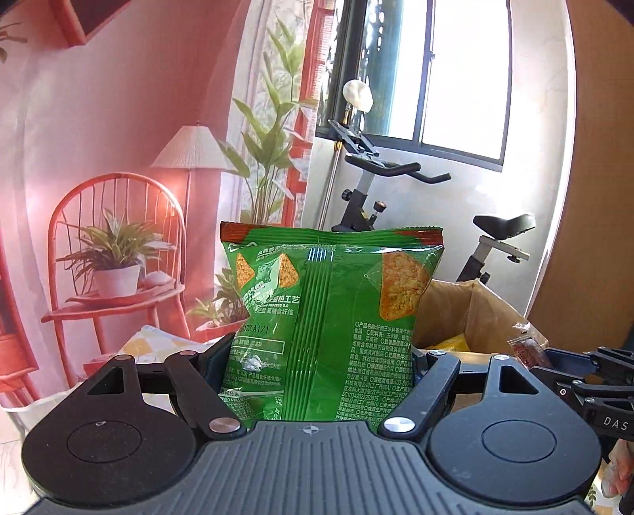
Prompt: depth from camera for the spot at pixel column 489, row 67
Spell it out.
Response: one thousand twenty-two millimetres

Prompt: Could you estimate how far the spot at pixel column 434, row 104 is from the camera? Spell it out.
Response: one thousand three hundred twenty millimetres

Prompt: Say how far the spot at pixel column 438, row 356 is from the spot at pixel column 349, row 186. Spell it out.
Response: one thousand six hundred twelve millimetres

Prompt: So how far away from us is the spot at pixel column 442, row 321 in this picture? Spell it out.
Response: four hundred thirty-six millimetres

